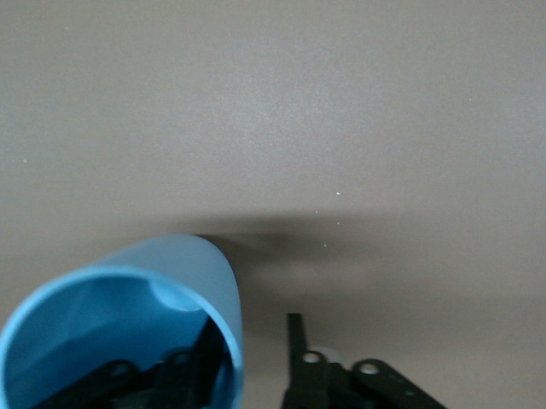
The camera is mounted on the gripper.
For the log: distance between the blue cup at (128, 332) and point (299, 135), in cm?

Roughly 14.4 cm.

